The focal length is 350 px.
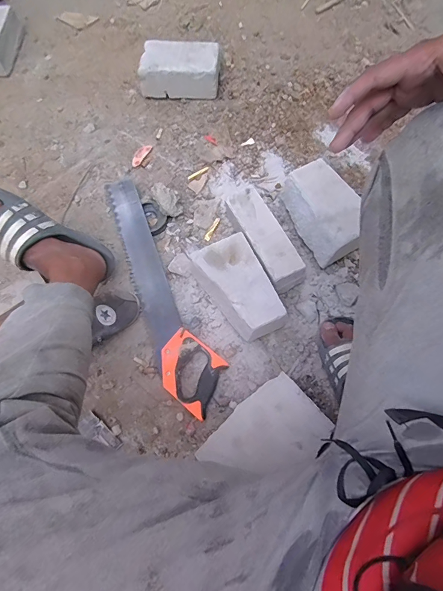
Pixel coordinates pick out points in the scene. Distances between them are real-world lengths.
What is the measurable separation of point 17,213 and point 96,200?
0.286 m

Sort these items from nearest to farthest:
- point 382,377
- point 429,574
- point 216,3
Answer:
1. point 429,574
2. point 382,377
3. point 216,3

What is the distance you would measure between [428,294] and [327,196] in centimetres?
46.6

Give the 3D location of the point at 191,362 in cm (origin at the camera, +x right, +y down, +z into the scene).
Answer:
(-6.1, 13.4, 70.5)

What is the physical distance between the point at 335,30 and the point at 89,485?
132.8cm

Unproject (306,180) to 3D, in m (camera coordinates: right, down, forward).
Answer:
(0.177, -0.242, 0.739)

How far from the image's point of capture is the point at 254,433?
0.576 m

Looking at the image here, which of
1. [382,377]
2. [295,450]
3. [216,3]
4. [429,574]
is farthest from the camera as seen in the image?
[216,3]

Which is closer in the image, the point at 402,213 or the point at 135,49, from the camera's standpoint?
the point at 402,213

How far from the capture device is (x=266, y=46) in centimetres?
106.0

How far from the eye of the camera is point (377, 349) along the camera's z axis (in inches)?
14.04

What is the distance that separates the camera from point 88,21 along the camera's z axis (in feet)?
3.729

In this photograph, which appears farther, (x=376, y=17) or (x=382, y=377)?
(x=376, y=17)

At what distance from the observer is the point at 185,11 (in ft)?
3.731

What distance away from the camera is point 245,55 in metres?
1.033

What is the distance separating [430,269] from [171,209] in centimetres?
59.7

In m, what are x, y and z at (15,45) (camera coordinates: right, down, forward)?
(-0.624, -0.757, 1.067)

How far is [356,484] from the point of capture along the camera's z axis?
345 mm

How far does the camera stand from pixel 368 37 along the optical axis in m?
1.065

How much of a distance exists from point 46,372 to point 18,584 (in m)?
0.188

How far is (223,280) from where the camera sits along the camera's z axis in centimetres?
68.2

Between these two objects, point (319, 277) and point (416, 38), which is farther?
point (416, 38)

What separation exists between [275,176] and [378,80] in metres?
0.565
